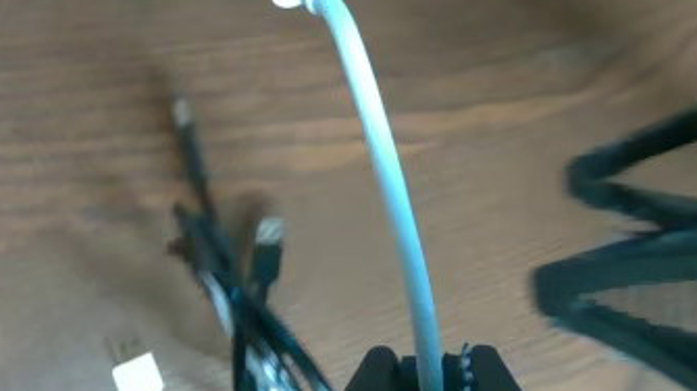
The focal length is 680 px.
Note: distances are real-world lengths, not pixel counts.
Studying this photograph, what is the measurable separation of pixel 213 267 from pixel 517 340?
193mm

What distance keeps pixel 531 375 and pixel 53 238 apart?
286 millimetres

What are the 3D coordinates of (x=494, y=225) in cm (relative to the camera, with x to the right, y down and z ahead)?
(9.6, 1.9, 43.4)

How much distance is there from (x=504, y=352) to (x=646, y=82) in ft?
0.783

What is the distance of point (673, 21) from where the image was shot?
514mm

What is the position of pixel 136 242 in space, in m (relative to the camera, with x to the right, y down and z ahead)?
(-0.109, 0.024, 0.371)

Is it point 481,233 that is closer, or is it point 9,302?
point 9,302

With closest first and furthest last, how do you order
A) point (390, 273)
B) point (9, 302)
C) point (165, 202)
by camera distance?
1. point (9, 302)
2. point (165, 202)
3. point (390, 273)

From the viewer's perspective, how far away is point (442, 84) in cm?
44.0

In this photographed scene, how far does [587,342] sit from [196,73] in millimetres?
300

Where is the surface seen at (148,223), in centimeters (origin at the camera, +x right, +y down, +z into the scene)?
(-10.3, 1.4, 37.4)

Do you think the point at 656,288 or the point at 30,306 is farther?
the point at 30,306

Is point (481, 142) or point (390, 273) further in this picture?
point (481, 142)

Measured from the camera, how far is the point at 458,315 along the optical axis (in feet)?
1.369

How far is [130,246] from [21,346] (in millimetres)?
66

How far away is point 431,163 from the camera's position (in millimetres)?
429

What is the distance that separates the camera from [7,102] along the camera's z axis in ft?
1.193

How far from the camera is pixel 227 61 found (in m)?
0.401

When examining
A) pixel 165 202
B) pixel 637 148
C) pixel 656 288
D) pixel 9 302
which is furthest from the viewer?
pixel 165 202

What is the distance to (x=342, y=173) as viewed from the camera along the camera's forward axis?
1.346 feet

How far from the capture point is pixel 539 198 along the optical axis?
0.448 m

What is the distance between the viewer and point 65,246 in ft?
1.185

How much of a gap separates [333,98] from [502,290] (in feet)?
0.529
